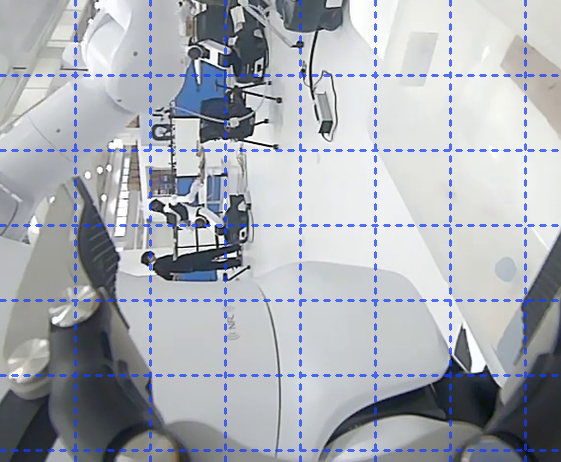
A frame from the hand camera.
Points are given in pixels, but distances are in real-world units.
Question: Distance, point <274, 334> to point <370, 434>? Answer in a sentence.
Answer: Measured point to point, point <274, 334> and point <370, 434> are 13 cm apart.

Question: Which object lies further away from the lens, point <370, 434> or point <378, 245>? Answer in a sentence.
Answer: As for point <370, 434> and point <378, 245>, the farther away is point <378, 245>.

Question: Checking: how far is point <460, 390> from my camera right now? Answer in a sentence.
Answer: Point <460, 390> appears at a camera distance of 51 cm.

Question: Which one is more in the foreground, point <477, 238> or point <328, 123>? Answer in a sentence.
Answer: Point <477, 238> and point <328, 123> differ in depth, and the closer of them is point <477, 238>.

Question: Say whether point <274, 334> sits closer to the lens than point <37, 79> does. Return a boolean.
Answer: True

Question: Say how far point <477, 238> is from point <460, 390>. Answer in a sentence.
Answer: The distance of point <477, 238> from point <460, 390> is about 19 cm.

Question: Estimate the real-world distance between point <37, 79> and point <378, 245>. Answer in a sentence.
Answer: distance from point <37, 79> to point <378, 245> is roughly 517 cm

